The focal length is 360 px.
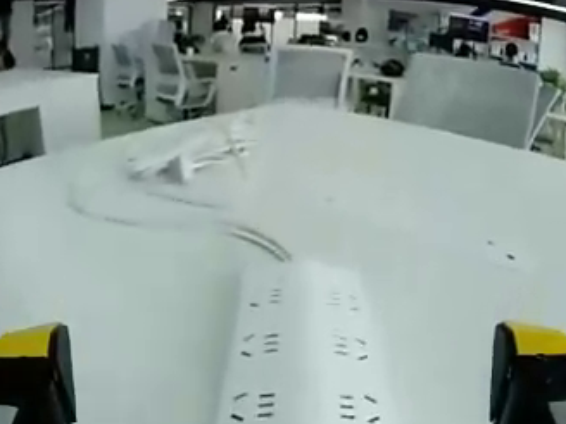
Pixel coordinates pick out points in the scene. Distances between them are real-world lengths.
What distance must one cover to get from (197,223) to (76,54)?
4.338 meters

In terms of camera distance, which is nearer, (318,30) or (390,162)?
(390,162)

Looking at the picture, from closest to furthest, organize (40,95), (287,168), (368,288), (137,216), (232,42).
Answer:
(368,288) < (137,216) < (287,168) < (40,95) < (232,42)

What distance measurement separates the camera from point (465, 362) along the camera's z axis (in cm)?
21.3

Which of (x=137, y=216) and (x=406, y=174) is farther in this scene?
(x=406, y=174)

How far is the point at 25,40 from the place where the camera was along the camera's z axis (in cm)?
373.0

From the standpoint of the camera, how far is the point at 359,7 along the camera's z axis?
12.619 feet

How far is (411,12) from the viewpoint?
3.660 metres

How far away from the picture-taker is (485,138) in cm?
94.2

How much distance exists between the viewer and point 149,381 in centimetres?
19.4

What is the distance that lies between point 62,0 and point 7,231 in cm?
533.9

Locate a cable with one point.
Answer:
[185,162]

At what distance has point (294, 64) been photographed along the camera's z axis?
5.761ft

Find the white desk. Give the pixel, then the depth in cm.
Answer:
[561,226], 39.1 cm

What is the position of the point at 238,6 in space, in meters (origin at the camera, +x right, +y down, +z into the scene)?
(-0.602, -2.765, 4.331)

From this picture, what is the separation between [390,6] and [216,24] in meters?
2.276

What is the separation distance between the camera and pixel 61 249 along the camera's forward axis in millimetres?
306

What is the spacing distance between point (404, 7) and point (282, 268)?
14.565 feet

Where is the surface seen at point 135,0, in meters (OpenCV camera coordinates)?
(-1.754, -2.436, 3.500)
